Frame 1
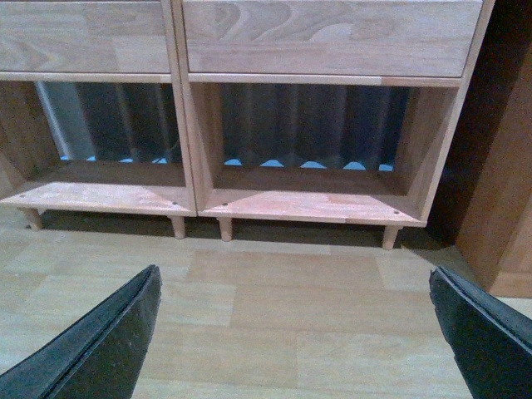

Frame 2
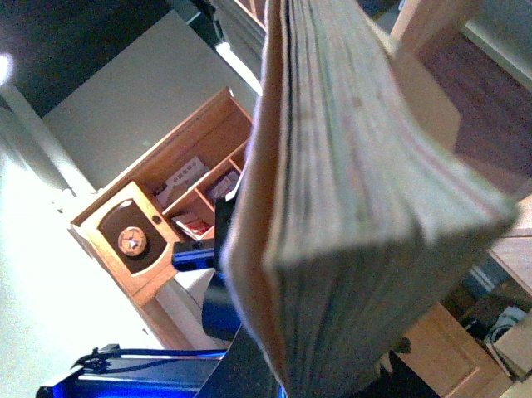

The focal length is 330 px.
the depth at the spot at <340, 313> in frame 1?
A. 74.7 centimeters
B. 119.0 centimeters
A
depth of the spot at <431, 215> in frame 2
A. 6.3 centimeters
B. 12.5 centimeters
A
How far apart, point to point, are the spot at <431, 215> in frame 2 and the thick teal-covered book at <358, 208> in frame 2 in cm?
1.4 centimeters
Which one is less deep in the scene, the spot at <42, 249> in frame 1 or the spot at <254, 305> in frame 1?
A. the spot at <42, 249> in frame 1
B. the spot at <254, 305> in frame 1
B
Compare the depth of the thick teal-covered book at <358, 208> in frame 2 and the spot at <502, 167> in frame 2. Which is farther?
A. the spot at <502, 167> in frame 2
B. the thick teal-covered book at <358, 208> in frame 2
A
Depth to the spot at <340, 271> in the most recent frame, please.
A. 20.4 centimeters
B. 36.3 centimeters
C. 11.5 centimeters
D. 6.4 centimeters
D
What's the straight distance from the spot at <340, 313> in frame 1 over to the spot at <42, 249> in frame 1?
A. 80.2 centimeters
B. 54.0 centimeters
A
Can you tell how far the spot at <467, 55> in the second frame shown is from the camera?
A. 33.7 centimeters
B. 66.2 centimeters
B
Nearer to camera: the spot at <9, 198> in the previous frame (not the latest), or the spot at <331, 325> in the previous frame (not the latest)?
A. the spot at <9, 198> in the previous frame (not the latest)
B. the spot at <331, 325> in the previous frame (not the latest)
B
